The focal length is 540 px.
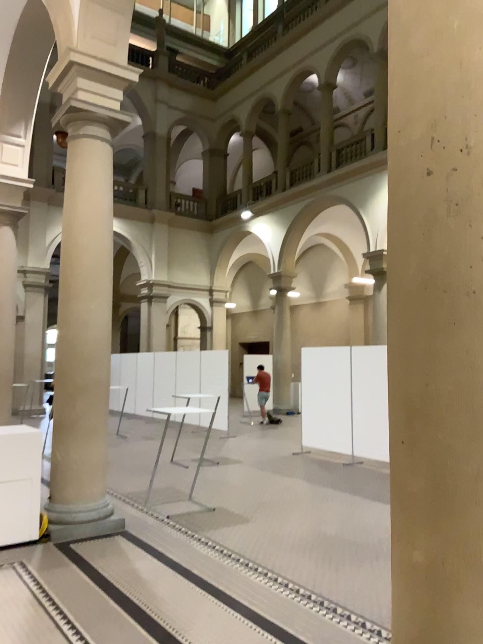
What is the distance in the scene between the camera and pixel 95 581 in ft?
12.7

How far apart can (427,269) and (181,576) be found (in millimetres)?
3154

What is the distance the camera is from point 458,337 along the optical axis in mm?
1765

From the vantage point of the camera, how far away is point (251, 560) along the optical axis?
14.0ft

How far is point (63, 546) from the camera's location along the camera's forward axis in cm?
455

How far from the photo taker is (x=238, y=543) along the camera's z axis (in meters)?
4.66

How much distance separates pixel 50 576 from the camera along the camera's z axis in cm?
393

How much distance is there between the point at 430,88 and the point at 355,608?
315cm

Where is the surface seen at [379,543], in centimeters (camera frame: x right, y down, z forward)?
(121, 198, 466)

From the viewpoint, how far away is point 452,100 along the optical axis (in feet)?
6.14

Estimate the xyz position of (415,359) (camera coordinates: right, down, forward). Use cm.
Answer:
(62, 16, 192)

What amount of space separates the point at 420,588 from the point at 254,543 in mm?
3051

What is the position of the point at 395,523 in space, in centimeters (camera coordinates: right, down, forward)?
(55, 75, 193)

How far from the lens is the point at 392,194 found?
2.05 metres

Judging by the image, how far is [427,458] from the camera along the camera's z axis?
6.03ft
